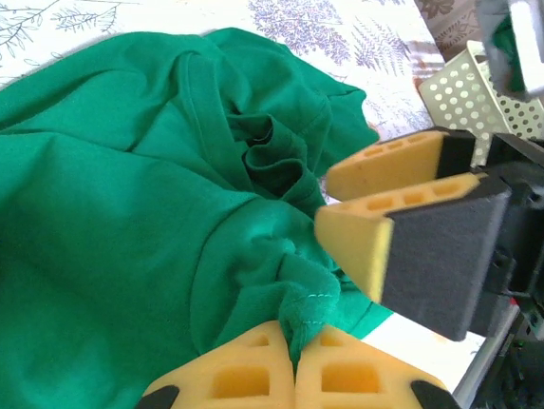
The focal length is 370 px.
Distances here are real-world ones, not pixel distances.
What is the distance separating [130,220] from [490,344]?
409 mm

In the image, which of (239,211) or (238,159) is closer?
(239,211)

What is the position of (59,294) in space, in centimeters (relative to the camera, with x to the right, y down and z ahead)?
(-9.6, 4.0, 16.9)

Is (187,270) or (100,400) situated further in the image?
(100,400)

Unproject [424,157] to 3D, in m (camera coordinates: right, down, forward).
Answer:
(0.078, -0.024, 0.184)

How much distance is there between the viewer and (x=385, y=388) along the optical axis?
0.06 m

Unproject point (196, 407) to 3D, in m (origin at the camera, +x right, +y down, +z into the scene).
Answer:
(-0.012, 0.032, 0.059)

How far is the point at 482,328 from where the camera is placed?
0.13m

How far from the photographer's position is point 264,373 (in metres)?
0.07

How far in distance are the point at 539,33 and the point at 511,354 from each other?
0.40 metres

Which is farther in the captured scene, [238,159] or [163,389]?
[238,159]

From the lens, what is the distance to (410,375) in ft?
0.21

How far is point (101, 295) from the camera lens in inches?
6.45

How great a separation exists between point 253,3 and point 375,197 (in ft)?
0.97

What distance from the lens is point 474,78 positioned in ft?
1.46

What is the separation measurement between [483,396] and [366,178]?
0.30m

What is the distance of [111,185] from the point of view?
0.17 m

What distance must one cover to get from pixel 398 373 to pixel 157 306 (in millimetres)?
111

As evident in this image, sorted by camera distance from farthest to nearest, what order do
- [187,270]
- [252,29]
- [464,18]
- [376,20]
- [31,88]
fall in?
[464,18]
[376,20]
[252,29]
[31,88]
[187,270]

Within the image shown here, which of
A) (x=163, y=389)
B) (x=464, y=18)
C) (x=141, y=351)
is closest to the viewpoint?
(x=163, y=389)

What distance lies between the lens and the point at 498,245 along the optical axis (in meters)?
0.12

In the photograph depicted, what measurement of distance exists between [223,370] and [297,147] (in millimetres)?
201

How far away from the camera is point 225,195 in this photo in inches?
6.11
